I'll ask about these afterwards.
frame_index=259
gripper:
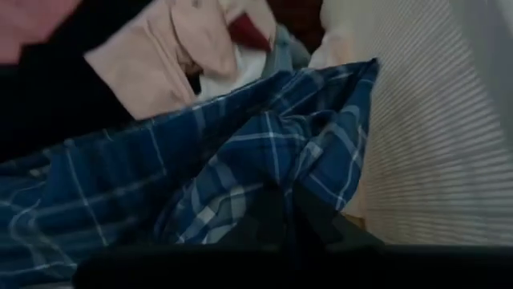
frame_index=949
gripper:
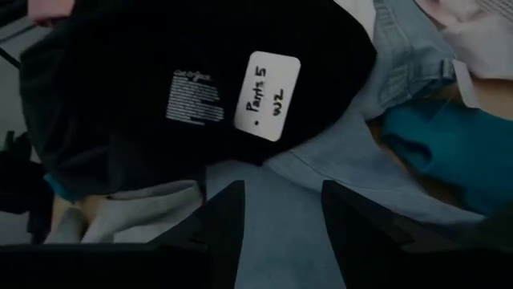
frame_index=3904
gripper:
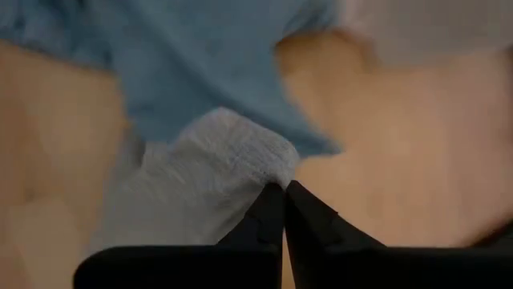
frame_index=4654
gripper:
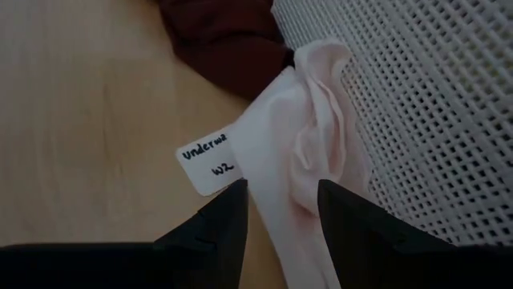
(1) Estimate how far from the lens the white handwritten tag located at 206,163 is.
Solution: 0.163 metres
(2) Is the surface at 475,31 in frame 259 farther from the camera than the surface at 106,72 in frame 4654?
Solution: no
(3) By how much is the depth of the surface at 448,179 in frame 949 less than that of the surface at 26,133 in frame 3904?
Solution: 0.052 metres
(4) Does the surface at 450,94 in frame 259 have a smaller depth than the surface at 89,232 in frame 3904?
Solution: yes
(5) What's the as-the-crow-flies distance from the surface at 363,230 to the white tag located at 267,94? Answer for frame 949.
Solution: 0.106 metres
